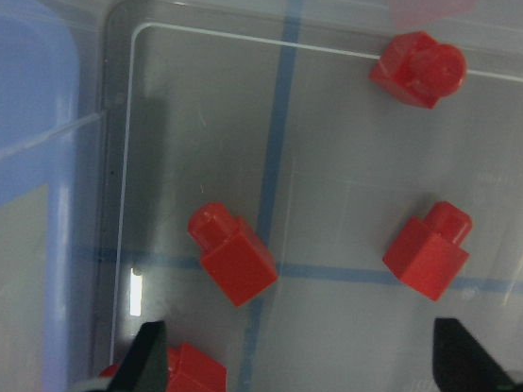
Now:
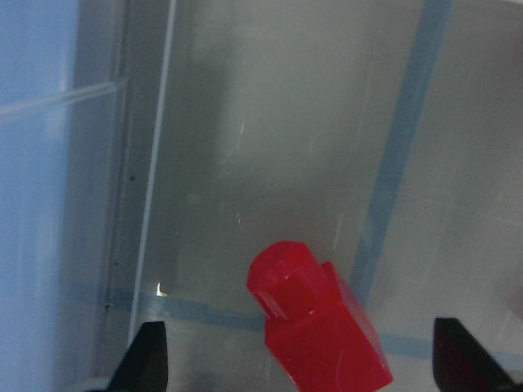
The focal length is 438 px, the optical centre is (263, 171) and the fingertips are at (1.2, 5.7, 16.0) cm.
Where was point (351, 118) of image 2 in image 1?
[244, 126]
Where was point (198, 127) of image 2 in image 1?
[151, 137]
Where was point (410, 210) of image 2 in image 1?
[288, 180]
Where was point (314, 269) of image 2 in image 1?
[227, 217]
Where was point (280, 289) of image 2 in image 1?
[205, 228]
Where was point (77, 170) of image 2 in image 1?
[77, 169]
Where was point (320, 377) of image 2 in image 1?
[233, 280]
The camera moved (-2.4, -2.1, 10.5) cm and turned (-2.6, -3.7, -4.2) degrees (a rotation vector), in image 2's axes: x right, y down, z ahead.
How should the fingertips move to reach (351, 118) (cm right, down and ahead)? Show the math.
Match in image 1: (244, 126)
Lens distortion: small
Corrected for the turn = (244, 126) rotated by (2.6, 3.7, 4.2) degrees = (276, 106)
Shift in x = 276 − 351 = -75 px
Pixels from centre = 276 − 263 = 13 px
Depth = (focal length × move right − pixels from centre × move ahead) / shift = (438 × (-2.4) − 13 × 10.5) / (-75) = (-1051.2 − 136.5) / (-75) = -1187.7 / (-75) = 15.8 cm
Right of the camera = (x − centre x) × depth / focal length = (351 − 263) × 15.8 / 438 = 3.2 cm
Down from the camera = (y − centre y) × depth / focal length = (118 − 171) × 15.8 / 438 = -1.9 cm
From the fingertips = (right, down, depth) − fingertips = (3.2, -1.9, 15.8) − (1.2, 5.7, 16.0) = (2.0, -7.6, -0.2) cm
Between the fingers? no
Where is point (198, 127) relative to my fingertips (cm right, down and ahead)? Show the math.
Match in image 1: (151, 137)
Lens distortion: small, but there's too little parallax to triangulate reliably
Depth by eye ≈ 16.6 cm
Right of the camera = (x − centre x) × depth / focal length = (198 − 263) × 16.6 / 438 = -2.5 cm
Down from the camera = (y − centre y) × depth / focal length = (127 − 171) × 16.6 / 438 = -1.7 cm
From the fingertips = (right, down, depth) − fingertips = (-2.5, -1.7, 16.6) − (1.2, 5.7, 16.0) = (-3.7, -7.4, 0.6) cm
Between the fingers? no
